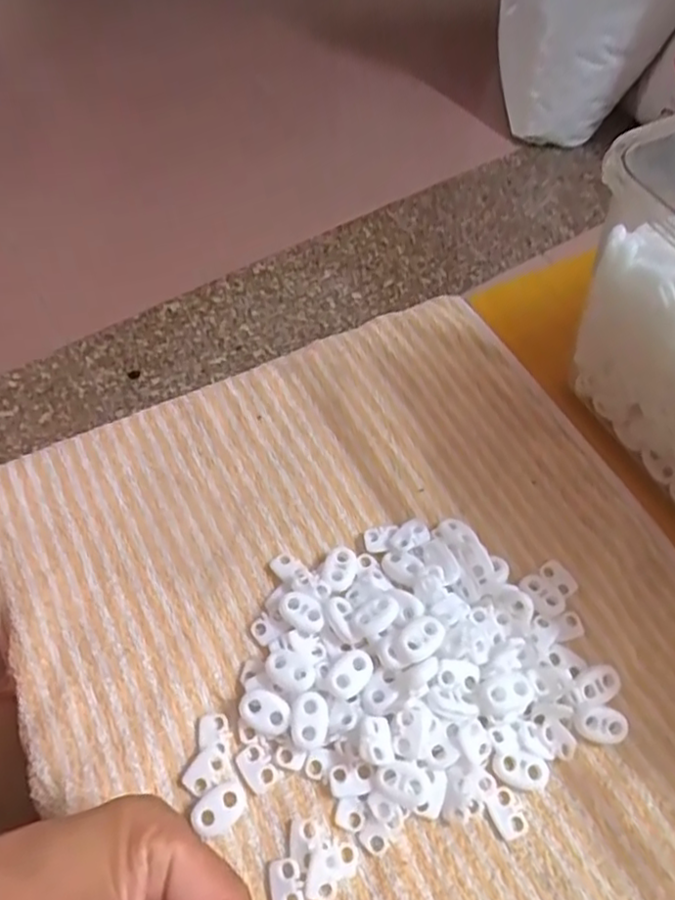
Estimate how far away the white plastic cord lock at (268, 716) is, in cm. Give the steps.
Edges: (239, 712), (290, 712)
Actual size: about 2.2 cm
Apparent size = 290 - 239 = 51 px
Focal length: about 650 px
Distance = focal length * actual size / apparent size = 650 * 2.2 / 51 = 28.0 cm
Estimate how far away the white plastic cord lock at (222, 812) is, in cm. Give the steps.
Edges: (242, 786), (197, 832)
Actual size: about 2.6 cm
Apparent size = sqrt((242 - 197)^2 + (832 - 786)^2) = 64 px
Distance = focal length * actual size / apparent size = 650 * 2.6 / 64 = 26.4 cm
